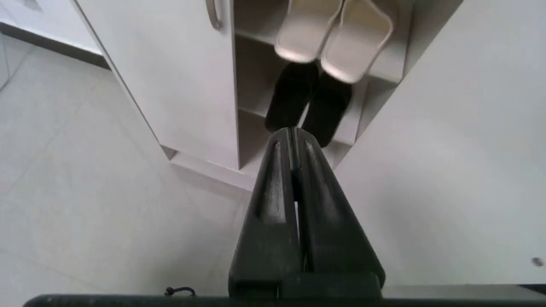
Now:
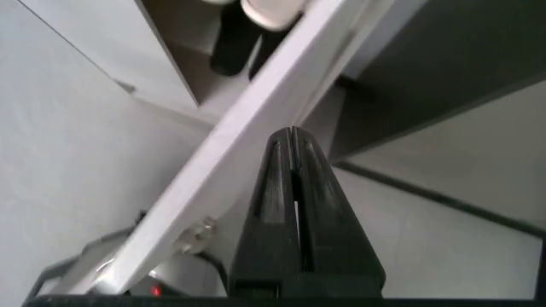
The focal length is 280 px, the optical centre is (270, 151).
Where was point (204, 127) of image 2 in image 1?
[238, 195]
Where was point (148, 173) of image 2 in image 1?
[177, 240]
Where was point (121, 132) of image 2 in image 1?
[155, 198]
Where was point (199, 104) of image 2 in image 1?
[241, 166]
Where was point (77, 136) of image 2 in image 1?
[111, 201]
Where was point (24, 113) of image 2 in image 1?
[64, 179]
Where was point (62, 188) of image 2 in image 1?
[85, 256]
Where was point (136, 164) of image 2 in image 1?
[165, 230]
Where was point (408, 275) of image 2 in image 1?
out of view
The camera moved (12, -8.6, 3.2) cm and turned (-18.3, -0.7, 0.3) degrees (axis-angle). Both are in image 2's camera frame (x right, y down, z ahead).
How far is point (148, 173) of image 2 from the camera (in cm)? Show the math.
Same point in image 1: (177, 240)
Lens distortion: small
With the camera's turn undone = (177, 240) rotated by (18.3, 0.7, -0.3) degrees = (185, 148)
Parallax in x = 185 - 148 = 37 px
Pixels from centre = 185 - 270 = -85 px
Depth = (focal length · move right - pixels from centre · move ahead) / parallax = (280 · 12 - (-85) · 3.2) / 37 = (3360 - (-272)) / 37 = 3632 / 37 = 98.2 cm
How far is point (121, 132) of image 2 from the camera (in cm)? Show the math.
Same point in image 1: (155, 198)
Lens distortion: small
With the camera's turn undone = (155, 198) rotated by (18.3, 0.7, -0.3) degrees = (159, 108)
Parallax in x = 159 - 121 = 38 px
Pixels from centre = 159 - 270 = -111 px
Depth = (focal length · move right - pixels from centre · move ahead) / parallax = (280 · 12 - (-111) · 3.2) / 38 = (3360 - (-355.2)) / 38 = 3715.2 / 38 = 97.8 cm
